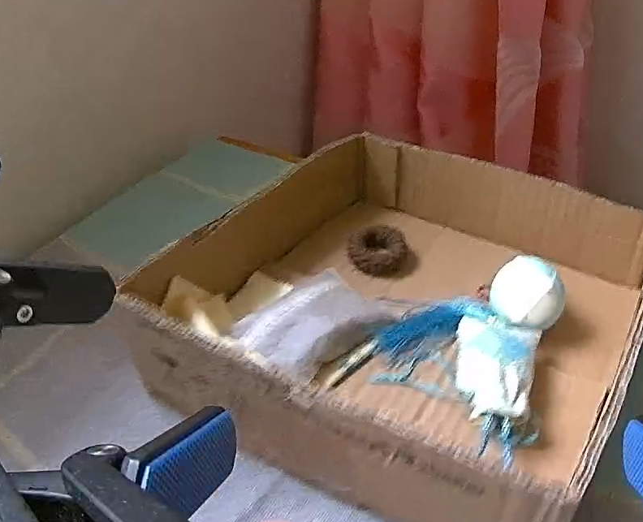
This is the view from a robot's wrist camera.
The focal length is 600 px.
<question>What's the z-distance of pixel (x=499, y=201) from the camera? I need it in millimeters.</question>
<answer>427 mm.</answer>
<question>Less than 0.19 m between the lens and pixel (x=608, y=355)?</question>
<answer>No.</answer>
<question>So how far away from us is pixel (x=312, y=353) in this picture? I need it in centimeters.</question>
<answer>33.3 cm.</answer>
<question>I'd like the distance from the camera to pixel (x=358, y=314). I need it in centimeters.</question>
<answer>34.8 cm.</answer>
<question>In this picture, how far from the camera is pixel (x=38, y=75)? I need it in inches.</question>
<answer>17.5 in.</answer>
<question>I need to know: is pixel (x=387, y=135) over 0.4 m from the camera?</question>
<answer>Yes.</answer>
